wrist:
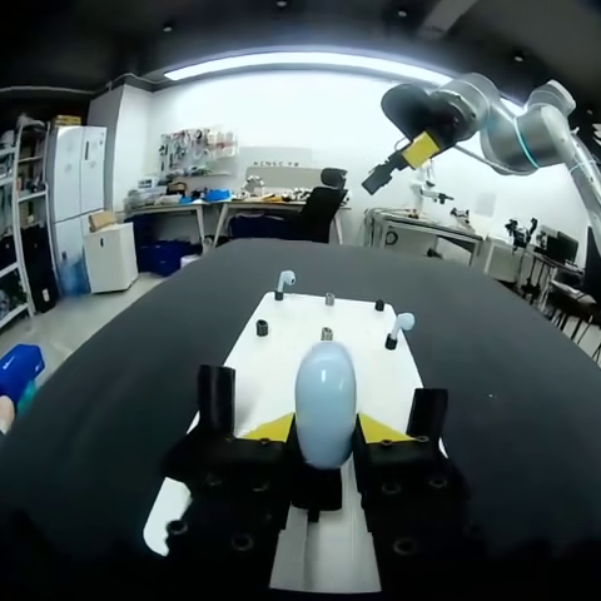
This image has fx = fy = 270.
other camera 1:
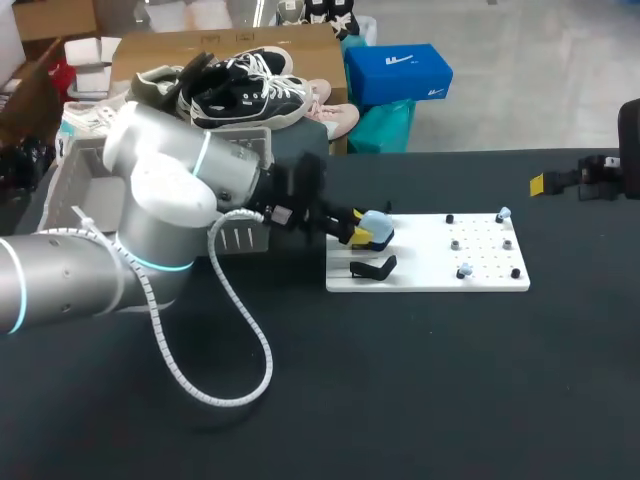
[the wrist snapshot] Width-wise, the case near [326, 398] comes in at 0.023 meters.
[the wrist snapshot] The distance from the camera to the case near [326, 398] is 0.092 meters.
